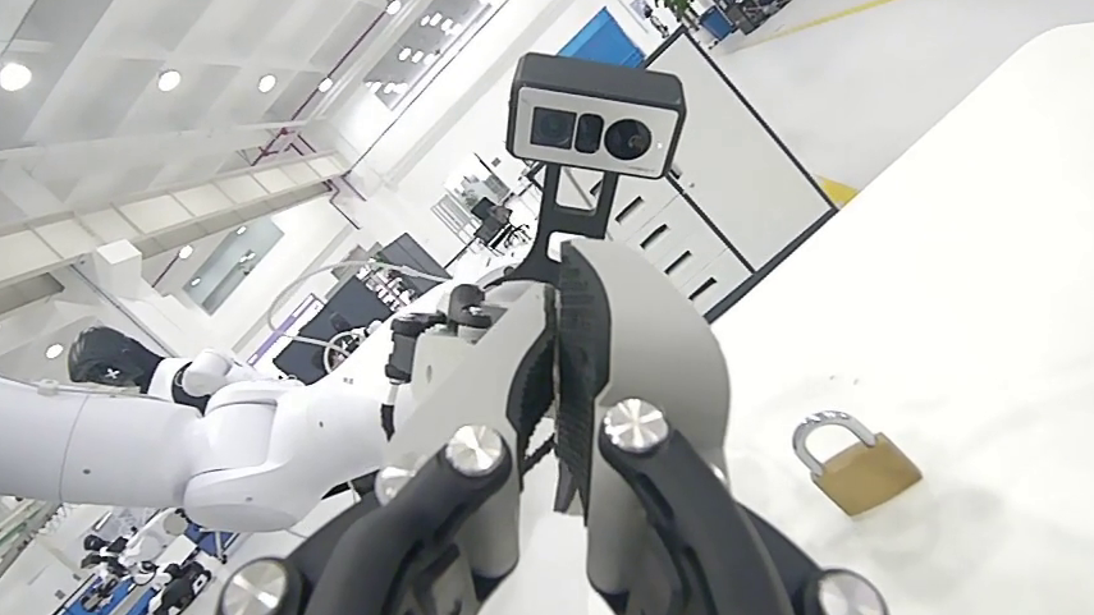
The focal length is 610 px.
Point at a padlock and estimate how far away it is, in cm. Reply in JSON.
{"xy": [872, 469], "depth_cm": 30.9}
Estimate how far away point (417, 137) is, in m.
5.96
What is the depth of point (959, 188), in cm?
46.1
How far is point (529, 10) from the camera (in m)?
6.12
